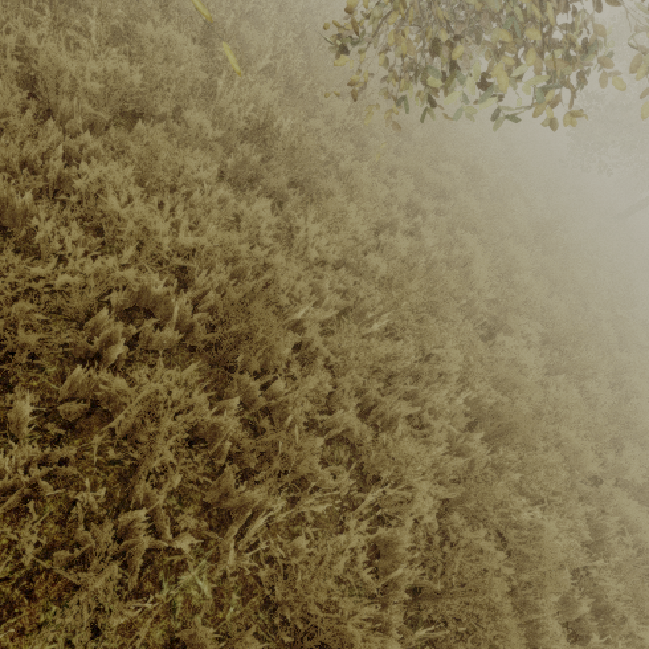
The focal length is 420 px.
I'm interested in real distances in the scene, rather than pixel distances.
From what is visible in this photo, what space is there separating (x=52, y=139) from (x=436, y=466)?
422cm

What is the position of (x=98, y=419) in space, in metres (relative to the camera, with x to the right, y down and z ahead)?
(-1.44, 0.60, 2.70)

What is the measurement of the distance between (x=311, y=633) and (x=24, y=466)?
1.87 meters

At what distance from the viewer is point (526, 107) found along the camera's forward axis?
4.40 meters

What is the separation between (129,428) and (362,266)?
3350 millimetres

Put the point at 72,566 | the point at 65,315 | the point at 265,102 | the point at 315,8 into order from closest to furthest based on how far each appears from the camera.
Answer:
the point at 72,566 < the point at 65,315 < the point at 265,102 < the point at 315,8

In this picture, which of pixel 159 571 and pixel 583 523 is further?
pixel 583 523

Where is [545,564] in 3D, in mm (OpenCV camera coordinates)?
(1967, 2139, 3940)

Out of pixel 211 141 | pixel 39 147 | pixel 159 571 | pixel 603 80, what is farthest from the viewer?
pixel 211 141

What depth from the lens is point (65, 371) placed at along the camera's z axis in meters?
2.73

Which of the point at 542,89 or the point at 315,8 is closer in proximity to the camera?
the point at 542,89

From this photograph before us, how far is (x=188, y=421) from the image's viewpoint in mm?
2692

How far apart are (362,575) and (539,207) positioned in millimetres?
11480

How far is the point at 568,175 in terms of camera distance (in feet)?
64.1

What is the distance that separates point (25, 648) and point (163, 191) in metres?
3.38

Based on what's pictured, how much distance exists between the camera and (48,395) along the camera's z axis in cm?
255

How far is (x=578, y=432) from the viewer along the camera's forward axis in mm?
5476

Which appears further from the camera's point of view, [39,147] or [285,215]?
[285,215]

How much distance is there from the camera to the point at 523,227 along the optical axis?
9.23 meters

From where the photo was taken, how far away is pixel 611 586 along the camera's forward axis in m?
4.19

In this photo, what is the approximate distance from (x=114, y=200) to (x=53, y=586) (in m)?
2.27

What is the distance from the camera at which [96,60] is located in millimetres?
3856

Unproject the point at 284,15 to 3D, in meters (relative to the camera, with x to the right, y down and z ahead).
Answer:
(-0.80, -6.07, 8.00)
